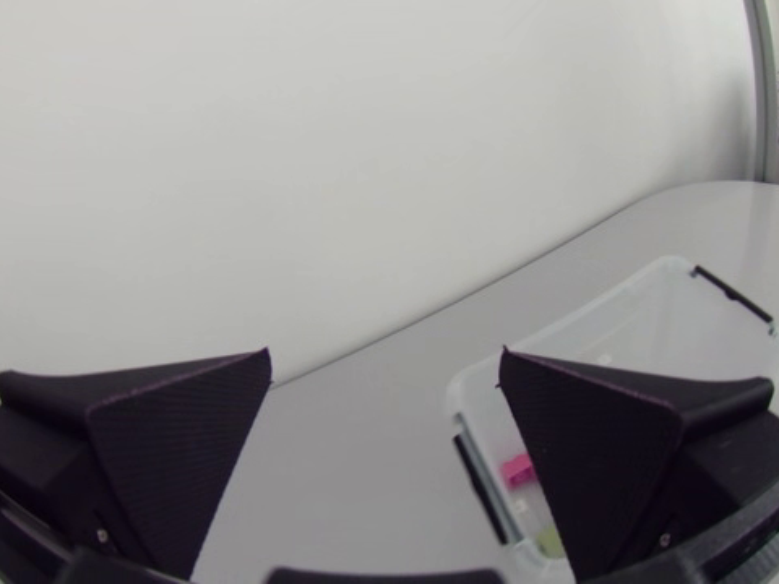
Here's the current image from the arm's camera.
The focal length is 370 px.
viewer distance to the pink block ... 32.1 cm.
